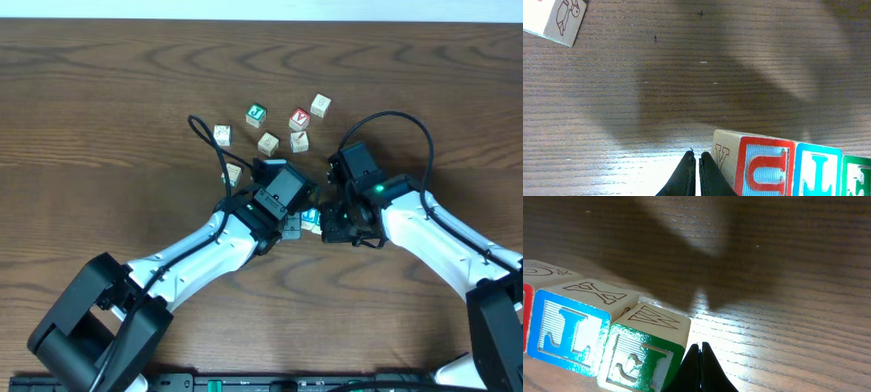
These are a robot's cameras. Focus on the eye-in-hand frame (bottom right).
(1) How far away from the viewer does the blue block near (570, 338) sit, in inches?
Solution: 3.1 in, roughly.
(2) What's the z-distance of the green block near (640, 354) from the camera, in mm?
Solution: Maybe 78 mm.
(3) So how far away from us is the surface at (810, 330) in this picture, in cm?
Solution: Its depth is about 10.6 cm.
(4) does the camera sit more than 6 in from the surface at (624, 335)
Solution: no
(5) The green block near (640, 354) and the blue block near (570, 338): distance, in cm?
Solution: Looks like 3.3 cm.
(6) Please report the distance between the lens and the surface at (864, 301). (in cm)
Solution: Approximately 9.5 cm.
